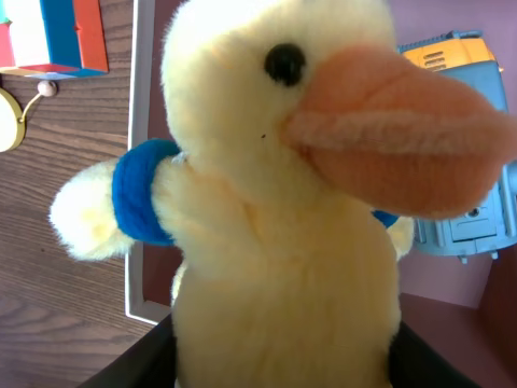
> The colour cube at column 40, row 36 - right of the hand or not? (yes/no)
No.
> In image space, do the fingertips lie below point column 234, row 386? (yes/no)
No.
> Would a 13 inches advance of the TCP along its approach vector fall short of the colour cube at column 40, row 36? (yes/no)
No.
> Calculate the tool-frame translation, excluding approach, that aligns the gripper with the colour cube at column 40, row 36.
5.4 inches to the left, then 2.8 inches up.
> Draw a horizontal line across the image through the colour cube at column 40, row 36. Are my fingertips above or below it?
Below.
